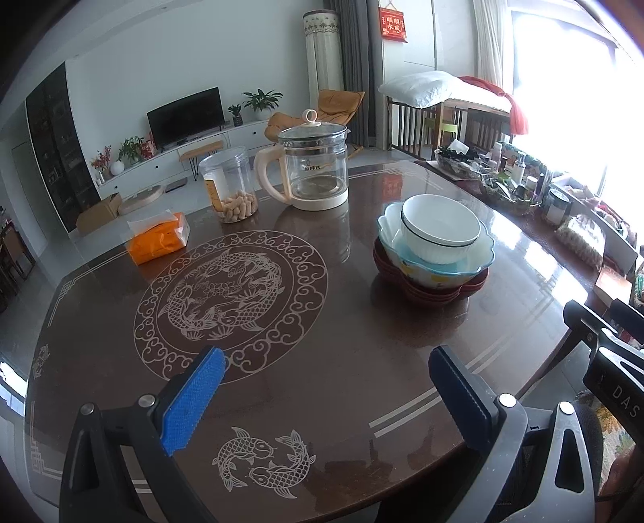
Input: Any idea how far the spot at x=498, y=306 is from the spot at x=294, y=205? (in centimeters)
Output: ~47.3 centimeters
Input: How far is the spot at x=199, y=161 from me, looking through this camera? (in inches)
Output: ~89.2 inches
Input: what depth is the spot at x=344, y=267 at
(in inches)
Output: ~16.1 inches
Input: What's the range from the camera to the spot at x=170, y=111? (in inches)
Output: ~73.5 inches
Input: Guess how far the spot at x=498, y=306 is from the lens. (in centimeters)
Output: ~32.1 centimeters
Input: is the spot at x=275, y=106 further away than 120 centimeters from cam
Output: Yes
